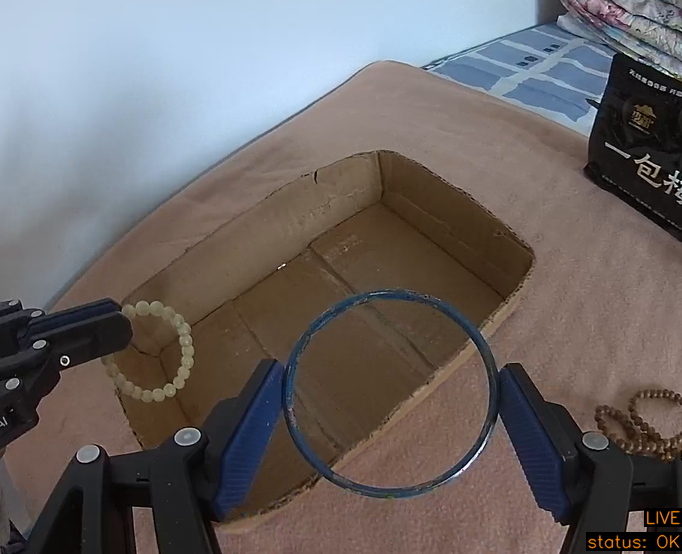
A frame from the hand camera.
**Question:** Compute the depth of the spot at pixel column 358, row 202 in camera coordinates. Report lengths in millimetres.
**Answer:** ~319 mm

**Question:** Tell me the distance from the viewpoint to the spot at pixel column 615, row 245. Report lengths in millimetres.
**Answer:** ~271 mm

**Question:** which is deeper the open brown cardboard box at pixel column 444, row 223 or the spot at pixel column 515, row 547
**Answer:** The open brown cardboard box at pixel column 444, row 223

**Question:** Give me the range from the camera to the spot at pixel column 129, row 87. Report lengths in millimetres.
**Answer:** ~303 mm

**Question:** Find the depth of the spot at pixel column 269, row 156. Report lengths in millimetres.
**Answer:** ~411 mm

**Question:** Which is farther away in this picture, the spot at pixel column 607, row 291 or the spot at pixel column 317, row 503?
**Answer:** The spot at pixel column 607, row 291

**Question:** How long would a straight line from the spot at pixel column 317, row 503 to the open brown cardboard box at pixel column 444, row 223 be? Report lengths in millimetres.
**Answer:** ~220 mm

